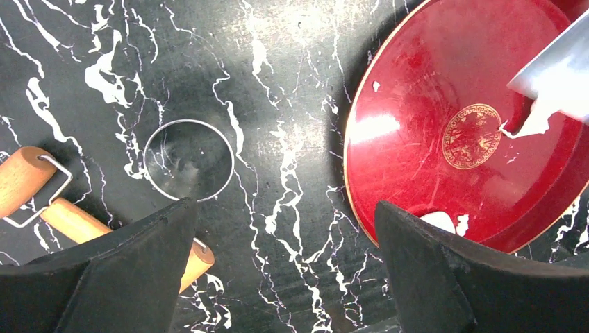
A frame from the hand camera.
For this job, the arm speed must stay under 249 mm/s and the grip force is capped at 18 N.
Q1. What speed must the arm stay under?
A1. The arm must stay under 249 mm/s.

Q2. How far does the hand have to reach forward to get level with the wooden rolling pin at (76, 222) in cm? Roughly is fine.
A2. 4 cm

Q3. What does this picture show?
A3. Two dark gripper fingers are over a black marbled surface with a shiny red plate, a clear round item, and orange-brown wooden cylinders joined by metal wire.

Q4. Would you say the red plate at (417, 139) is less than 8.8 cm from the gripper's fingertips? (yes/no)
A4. No

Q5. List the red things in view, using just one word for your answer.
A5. Plate

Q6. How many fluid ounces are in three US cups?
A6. There are 24 US fluid ounces in three US cups.

